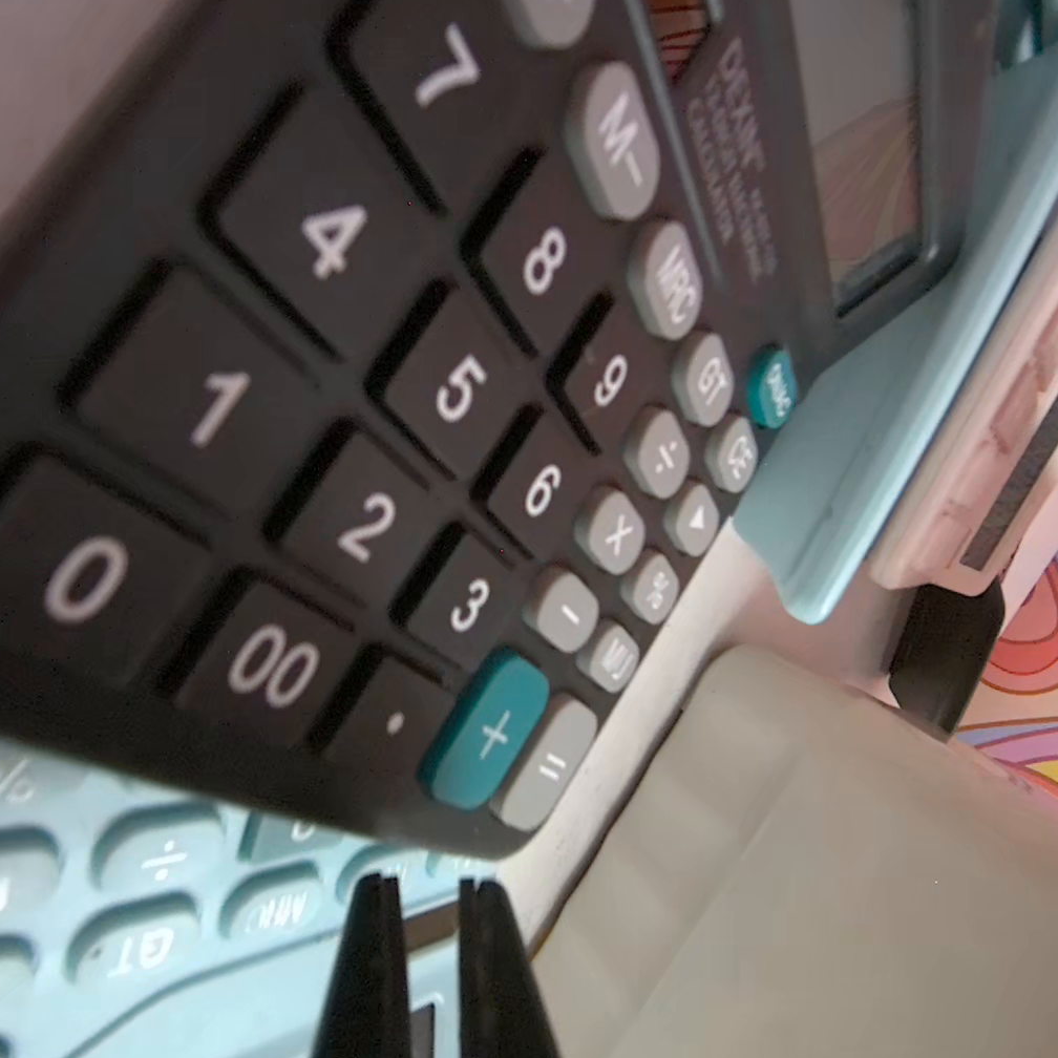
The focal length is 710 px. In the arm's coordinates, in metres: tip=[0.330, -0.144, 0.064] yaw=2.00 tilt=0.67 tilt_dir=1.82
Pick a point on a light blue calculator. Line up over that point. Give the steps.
Light blue calculator: pixel (7, 940)
Spot straight below the gripper: (416, 844)
Offset right in the image ≈ -0.048 m
Offset up in the image ≈ 0.008 m (measured in the arm's xy plane; from this camera angle, the point appears below the landing spot)
Image right, in the arm's axes = (cos(yaw), sin(yaw)) = (cos(2.00), sin(2.00)) = (-0.416, 0.909)
Image up, in the arm's axes = (-sin(yaw), cos(yaw)) = (-0.909, -0.416)
Move = offset right × image right + offset up × image up = -0.048 × (-0.416, 0.909) + 0.008 × (-0.909, -0.416) = (0.013, -0.047) m
New position = tip + move = (0.330, -0.144) + (0.013, -0.047) = (0.343, -0.191) m
Distance to move = √(0.013² + (-0.047)²) = 0.049 m
Lined up before the move (within 0.02 m)? 0.049 ≥ 0.02, so no
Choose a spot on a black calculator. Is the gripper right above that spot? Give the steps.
Black calculator: pixel (335, 394)
Spot straight below the gripper: (416, 844)
Offset right in the image ≈ -0.003 m
Offset up in the image ≈ 0.067 m
Image right, in the arm's axes = (cos(yaw), sin(yaw)) = (cos(2.00), sin(2.00)) = (-0.416, 0.909)
Image up, in the arm's axes = (-sin(yaw), cos(yaw)) = (-0.909, -0.416)
Move = offset right × image right + offset up × image up = -0.003 × (-0.416, 0.909) + 0.067 × (-0.909, -0.416) = (-0.060, -0.031) m
New position = tip + move = (0.330, -0.144) + (-0.060, -0.031) = (0.270, -0.175) m
Distance to move = √((-0.060)² + (-0.031)²) = 0.068 m
Lined up (within 0.02 m)? 0.068 ≥ 0.02, so no
